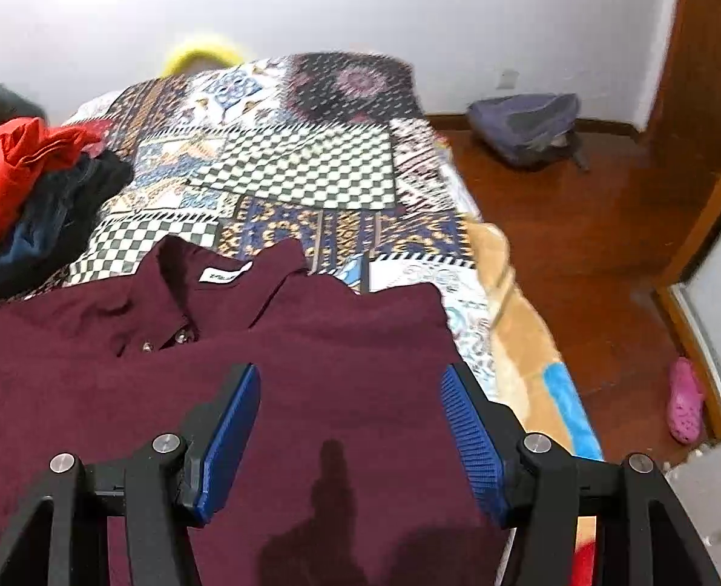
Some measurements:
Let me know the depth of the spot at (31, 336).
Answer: ~28.4 cm.
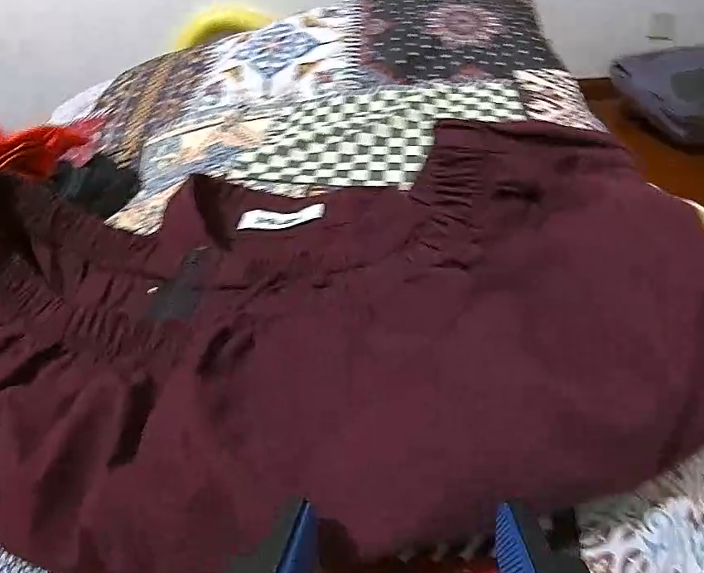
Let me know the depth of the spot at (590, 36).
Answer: ~127.7 cm.
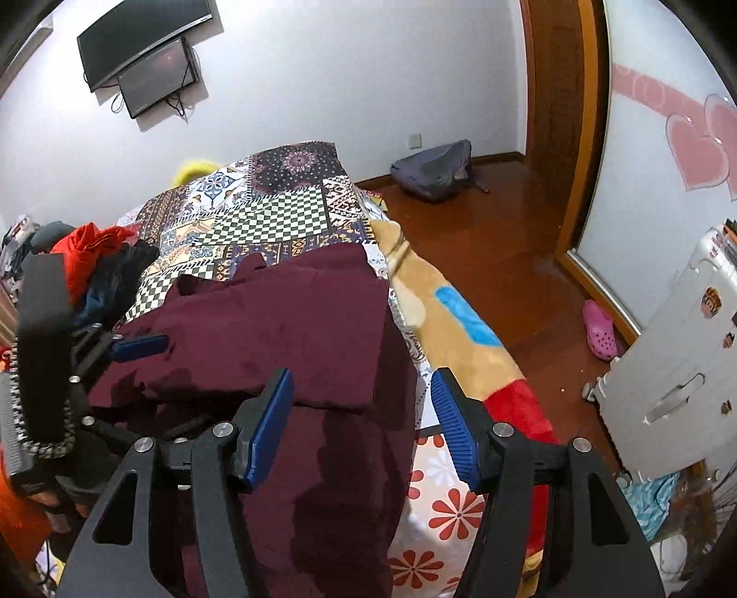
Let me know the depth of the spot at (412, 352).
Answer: ~23.2 cm.
